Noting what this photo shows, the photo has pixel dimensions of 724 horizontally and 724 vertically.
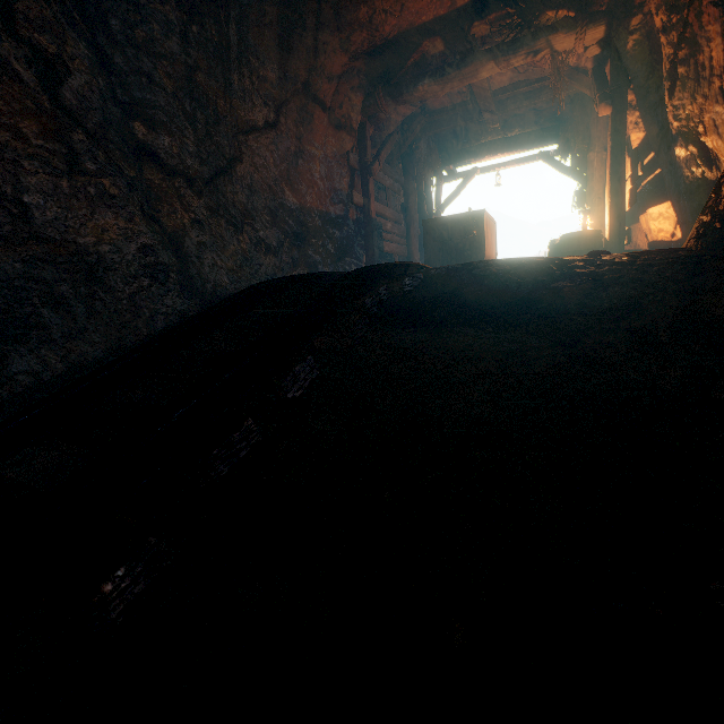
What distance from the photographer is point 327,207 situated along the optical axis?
7.11m

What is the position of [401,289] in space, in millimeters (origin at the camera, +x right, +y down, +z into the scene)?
(238, -444, 2203)

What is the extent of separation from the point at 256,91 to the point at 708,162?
5.72m

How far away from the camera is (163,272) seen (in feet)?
11.3

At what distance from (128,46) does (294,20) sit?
9.12ft

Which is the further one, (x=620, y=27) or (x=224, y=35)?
(x=620, y=27)

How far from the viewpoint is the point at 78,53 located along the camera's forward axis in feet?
10.3

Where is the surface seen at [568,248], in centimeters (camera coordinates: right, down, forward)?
(348, -191, 609)

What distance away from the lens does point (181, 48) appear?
4.08 meters

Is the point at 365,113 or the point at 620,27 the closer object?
the point at 620,27

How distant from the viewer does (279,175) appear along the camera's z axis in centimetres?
597

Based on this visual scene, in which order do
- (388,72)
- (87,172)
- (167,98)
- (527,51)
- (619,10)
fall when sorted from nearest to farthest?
1. (87,172)
2. (167,98)
3. (619,10)
4. (527,51)
5. (388,72)

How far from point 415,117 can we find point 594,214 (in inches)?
181

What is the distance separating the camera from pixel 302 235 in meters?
6.73

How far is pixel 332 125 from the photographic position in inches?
266

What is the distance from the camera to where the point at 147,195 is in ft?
12.5

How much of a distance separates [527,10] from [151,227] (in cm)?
620

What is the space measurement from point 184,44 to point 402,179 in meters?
6.15

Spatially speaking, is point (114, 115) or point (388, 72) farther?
point (388, 72)

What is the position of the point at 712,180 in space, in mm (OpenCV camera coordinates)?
(3856, -1999, 3986)

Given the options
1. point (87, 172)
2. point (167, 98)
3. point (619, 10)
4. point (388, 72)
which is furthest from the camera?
point (388, 72)

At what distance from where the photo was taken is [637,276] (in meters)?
2.09

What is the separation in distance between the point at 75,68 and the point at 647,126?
6615mm
